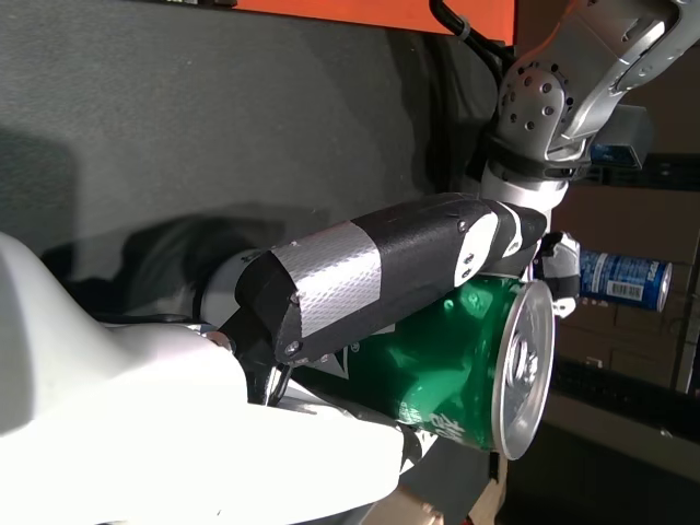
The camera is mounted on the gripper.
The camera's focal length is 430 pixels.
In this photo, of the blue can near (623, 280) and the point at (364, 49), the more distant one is the blue can near (623, 280).
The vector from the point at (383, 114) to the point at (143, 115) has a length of 15 centimeters.
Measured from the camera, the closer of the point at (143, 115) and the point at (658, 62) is the point at (143, 115).
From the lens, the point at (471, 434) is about 12 centimeters away.
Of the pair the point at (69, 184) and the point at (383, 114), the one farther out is the point at (383, 114).
